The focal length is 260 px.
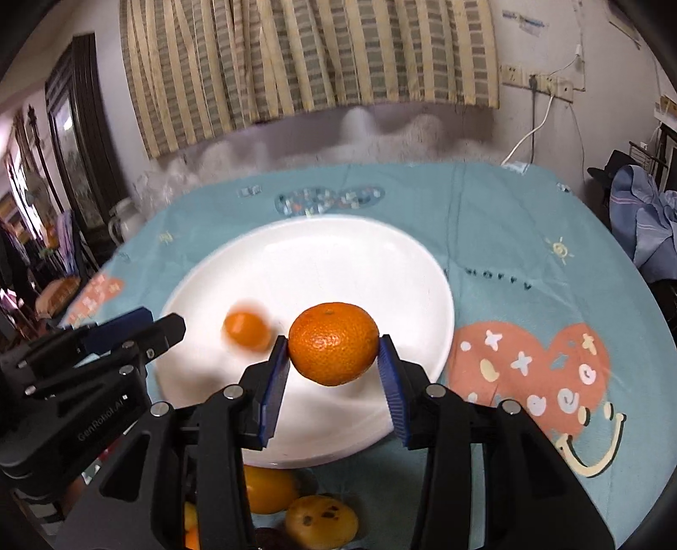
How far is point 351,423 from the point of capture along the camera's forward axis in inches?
5.58

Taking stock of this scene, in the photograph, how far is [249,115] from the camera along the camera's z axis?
68.0 cm

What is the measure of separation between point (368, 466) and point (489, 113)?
102.3 cm

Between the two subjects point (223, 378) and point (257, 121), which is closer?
point (223, 378)

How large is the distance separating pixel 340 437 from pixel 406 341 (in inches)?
3.43

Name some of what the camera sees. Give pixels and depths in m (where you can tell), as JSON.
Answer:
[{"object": "white cable", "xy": [536, 129]}, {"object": "orange-yellow fruit", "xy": [269, 487], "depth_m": 0.101}, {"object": "teal tablecloth", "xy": [508, 220], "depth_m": 0.276}, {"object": "whole orange mandarin", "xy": [334, 343], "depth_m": 0.106}, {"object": "large white plate", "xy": [339, 254], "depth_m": 0.270}]

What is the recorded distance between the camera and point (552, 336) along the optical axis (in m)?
0.155

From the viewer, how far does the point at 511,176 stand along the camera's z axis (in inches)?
14.66

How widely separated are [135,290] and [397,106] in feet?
2.990

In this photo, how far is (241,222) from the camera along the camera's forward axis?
0.375 metres

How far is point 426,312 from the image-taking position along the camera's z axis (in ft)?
0.621

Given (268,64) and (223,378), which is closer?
(223,378)

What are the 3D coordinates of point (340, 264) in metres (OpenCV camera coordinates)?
(0.002, -0.010, 0.261)

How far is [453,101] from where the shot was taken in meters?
0.582

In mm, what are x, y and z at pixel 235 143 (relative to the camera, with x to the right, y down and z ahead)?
(-428, -549, 925)

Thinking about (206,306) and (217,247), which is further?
(217,247)

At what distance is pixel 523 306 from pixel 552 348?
1.88 inches

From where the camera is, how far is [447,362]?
0.170 metres
